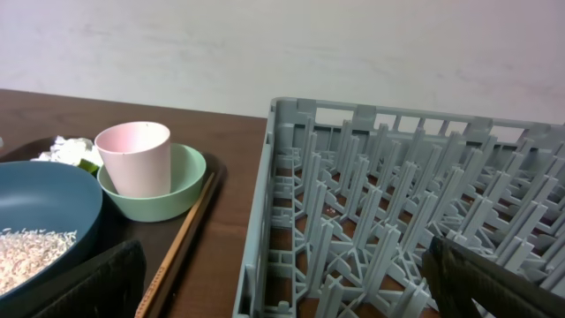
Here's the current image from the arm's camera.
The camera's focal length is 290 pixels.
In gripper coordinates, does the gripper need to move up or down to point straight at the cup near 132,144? down
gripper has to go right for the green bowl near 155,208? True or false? false
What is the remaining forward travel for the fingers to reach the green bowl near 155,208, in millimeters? 182 millimeters
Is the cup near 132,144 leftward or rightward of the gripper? left
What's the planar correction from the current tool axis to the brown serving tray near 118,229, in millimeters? left by 176 millimeters, down by 128 millimeters
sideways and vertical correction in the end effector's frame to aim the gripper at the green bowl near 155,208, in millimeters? left by 134 millimeters, down by 105 millimeters
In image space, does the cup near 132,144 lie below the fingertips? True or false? false
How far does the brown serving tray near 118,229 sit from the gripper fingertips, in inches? 11.0 inches
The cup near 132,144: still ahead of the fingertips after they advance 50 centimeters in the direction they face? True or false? false
